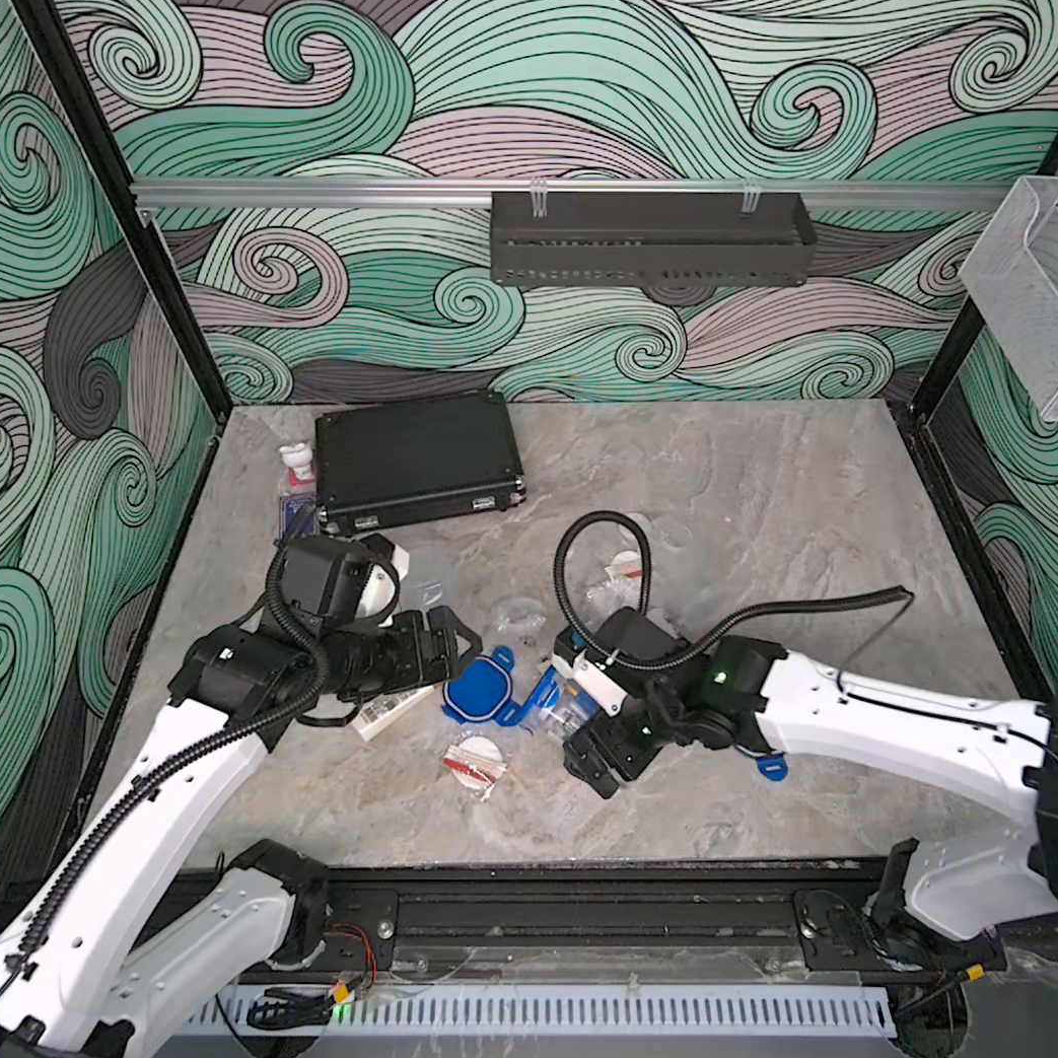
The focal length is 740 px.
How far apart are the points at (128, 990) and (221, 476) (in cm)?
77.0
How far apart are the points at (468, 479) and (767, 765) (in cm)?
53.0
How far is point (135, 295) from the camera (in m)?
1.03
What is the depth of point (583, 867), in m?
0.81
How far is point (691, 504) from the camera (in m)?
1.11
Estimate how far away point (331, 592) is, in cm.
57.3
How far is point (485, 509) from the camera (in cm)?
107.5
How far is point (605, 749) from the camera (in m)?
0.70
